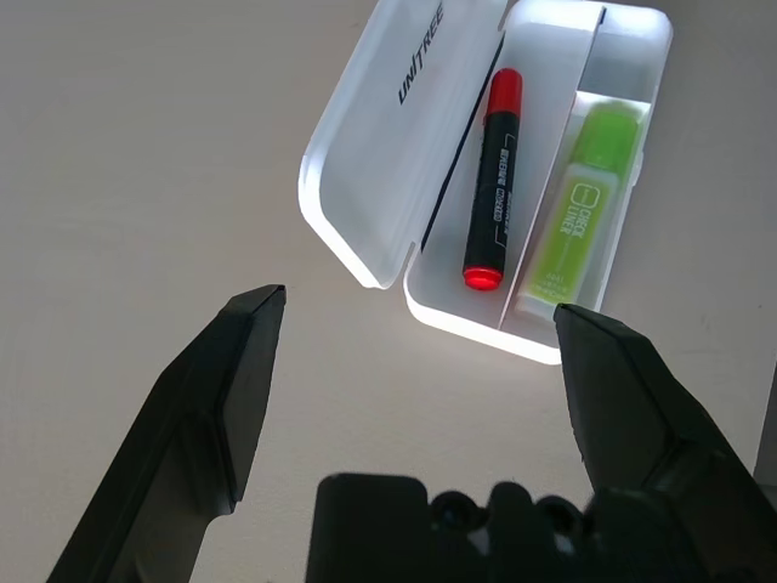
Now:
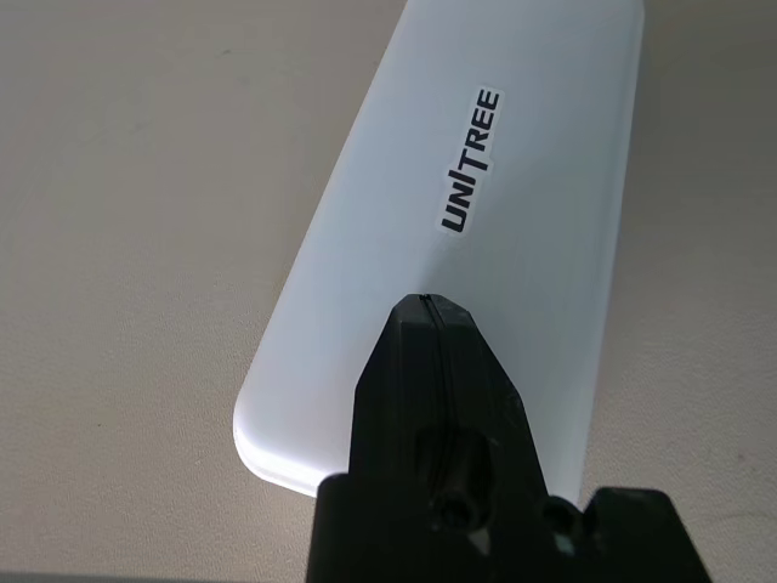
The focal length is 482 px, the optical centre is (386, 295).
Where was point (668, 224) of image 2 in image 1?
[674, 172]
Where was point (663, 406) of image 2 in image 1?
[656, 282]
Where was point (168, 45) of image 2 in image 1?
[314, 23]
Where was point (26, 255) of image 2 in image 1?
[232, 176]
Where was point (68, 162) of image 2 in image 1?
[251, 111]
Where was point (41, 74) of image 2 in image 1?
[218, 42]
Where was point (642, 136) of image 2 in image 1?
[665, 112]
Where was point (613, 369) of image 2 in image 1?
[628, 260]
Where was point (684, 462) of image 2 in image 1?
[664, 312]
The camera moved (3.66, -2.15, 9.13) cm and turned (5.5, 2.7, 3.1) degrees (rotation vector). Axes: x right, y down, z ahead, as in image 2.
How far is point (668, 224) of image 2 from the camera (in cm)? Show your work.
Same point in image 1: (674, 172)
Lens distortion: small
Without the rotation = (674, 172) rotated by (-5.5, -2.7, -3.1) degrees = (633, 209)
Disparity in x = 633 − 668 = -35 px
Pixels from centre = 633 − 386 = 247 px
Depth = (focal length × move right − pixels from centre × move ahead) ÷ disparity = (482 × 3.66 − 247 × 9.13) ÷ (-35) = (1764.12 − 2255.11) ÷ (-35) = -490.99 ÷ (-35) = 14.0 cm
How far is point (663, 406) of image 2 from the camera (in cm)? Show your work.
Same point in image 1: (656, 282)
Lens distortion: small
Without the rotation = (656, 282) rotated by (-5.5, -2.7, -3.1) degrees = (627, 314)
Disparity in y = 314 − 406 = -92 px
Pixels from centre = 314 − 295 = 19 px
Depth = (focal length × move down − pixels from centre × move ahead) ÷ disparity = (482 × (-2.15) − 19 × 9.13) ÷ (-92) = (-1036.3 − 173.47) ÷ (-92) = -1209.77 ÷ (-92) = 13.1 cm
